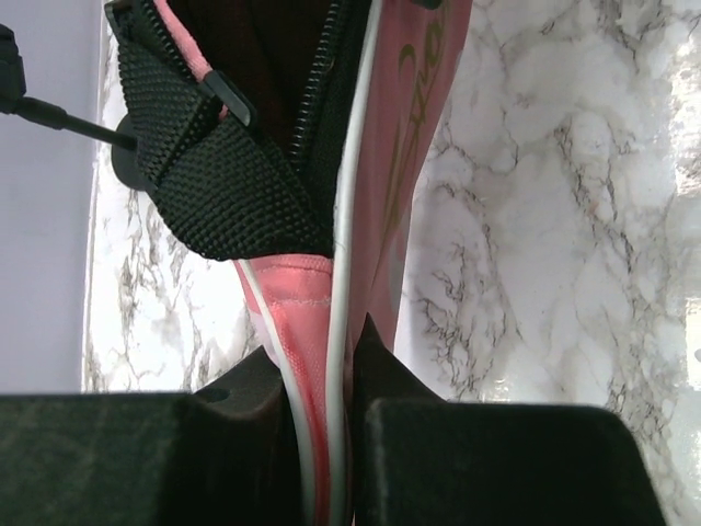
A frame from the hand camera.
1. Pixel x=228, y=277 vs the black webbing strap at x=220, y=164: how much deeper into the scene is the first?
41.7 centimeters.
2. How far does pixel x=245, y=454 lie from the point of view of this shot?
5.2 centimeters.
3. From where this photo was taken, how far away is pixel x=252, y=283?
7.5 centimeters.
